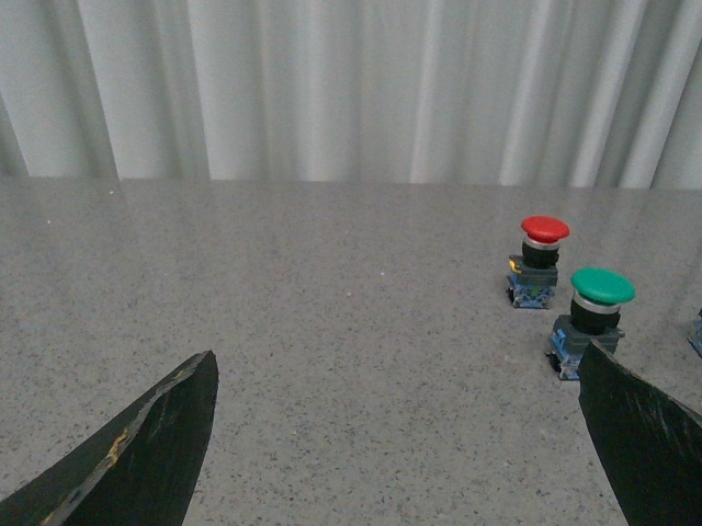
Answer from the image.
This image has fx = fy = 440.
From the lens, pixel column 109, row 34 is about 24 inches away.
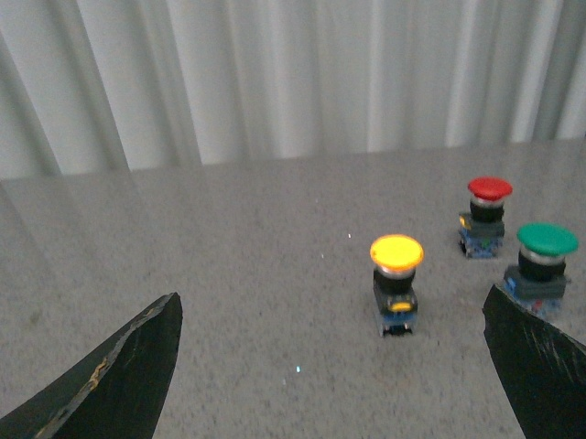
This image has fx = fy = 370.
From the lens, pixel column 380, row 328 is about 12 inches away.
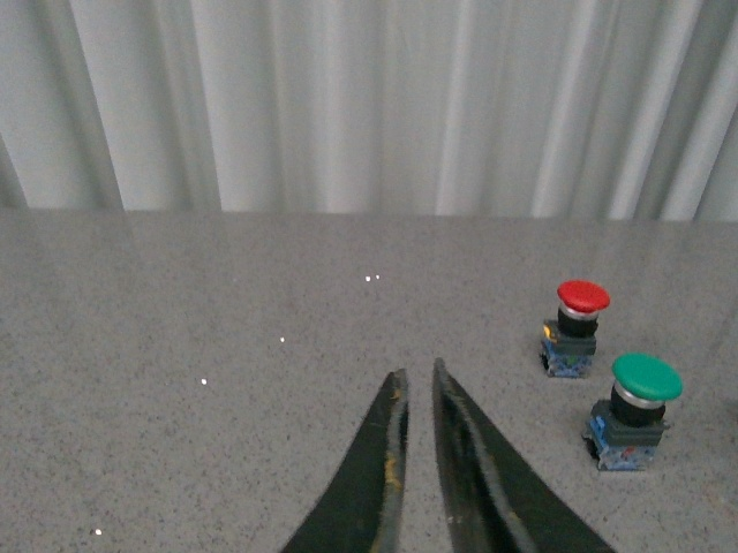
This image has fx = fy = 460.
From the lens, pixel column 605, row 495 is about 11 inches away.
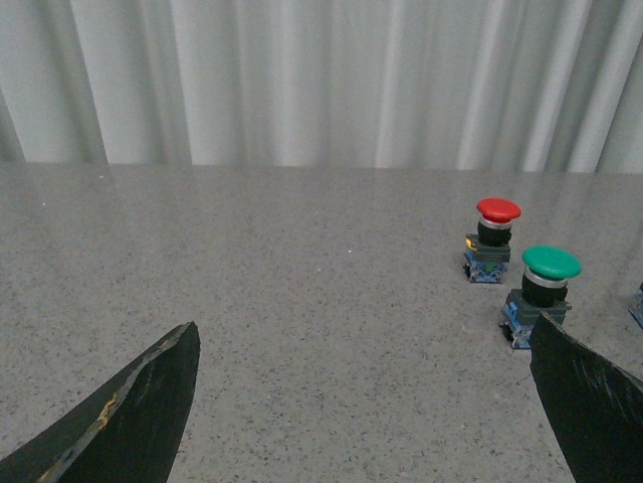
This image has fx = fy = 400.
From the lens, pixel column 280, row 139 is about 27 inches away.
